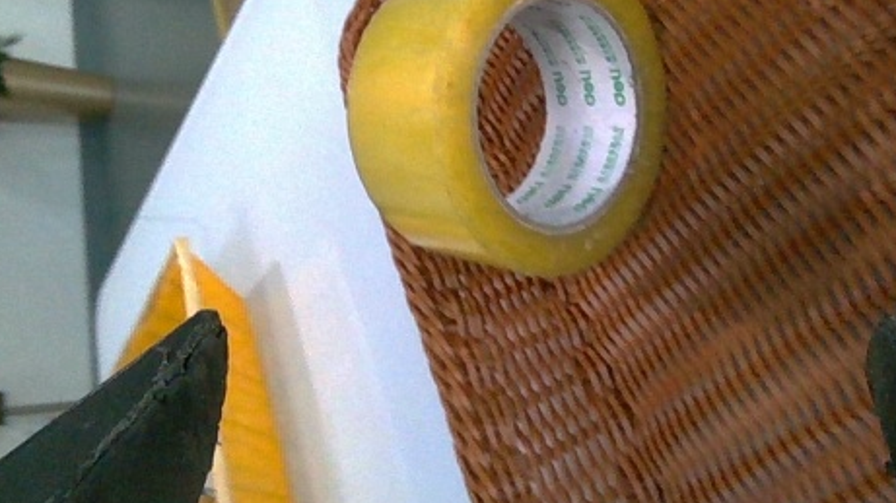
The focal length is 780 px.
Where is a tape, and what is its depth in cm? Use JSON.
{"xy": [582, 22], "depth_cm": 28.0}
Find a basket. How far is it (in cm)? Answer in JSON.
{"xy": [879, 22], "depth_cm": 23.6}
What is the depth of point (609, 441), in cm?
29.2
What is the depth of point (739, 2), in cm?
27.6
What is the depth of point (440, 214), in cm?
24.5
